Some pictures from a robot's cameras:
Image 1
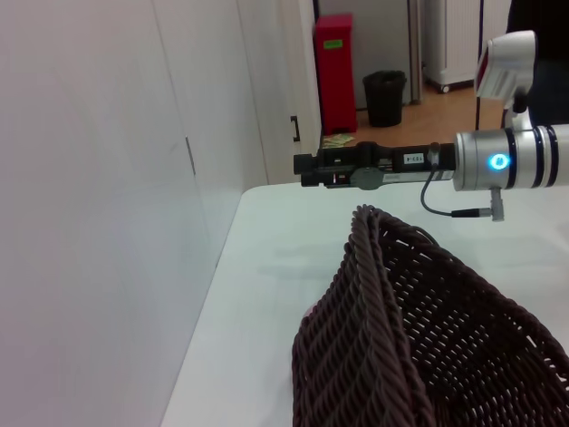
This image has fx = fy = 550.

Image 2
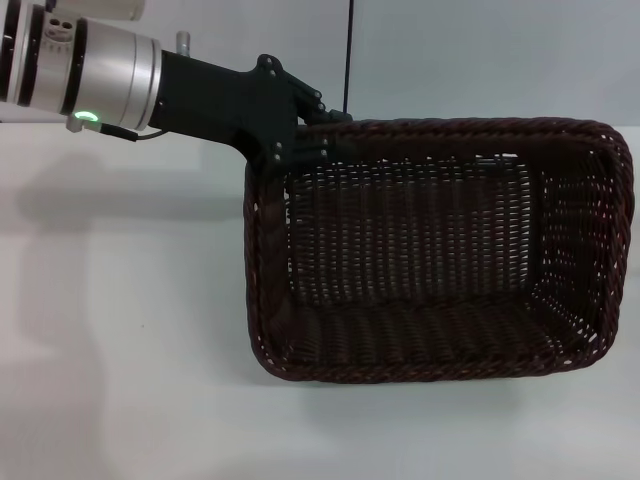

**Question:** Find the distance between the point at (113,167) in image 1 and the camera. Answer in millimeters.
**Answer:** 429 mm

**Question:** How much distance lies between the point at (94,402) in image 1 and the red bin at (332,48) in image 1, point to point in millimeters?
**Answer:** 1858 mm

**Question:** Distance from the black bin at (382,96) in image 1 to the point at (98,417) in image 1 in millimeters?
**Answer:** 1932 mm

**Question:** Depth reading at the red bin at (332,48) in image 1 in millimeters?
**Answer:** 2044 mm

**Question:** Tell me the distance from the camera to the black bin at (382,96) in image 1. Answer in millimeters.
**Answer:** 2137 mm

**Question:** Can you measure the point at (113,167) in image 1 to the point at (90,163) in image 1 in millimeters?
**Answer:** 37 mm

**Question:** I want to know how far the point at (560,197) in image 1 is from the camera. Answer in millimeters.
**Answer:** 666 mm

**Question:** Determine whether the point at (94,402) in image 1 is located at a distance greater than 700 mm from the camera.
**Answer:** no

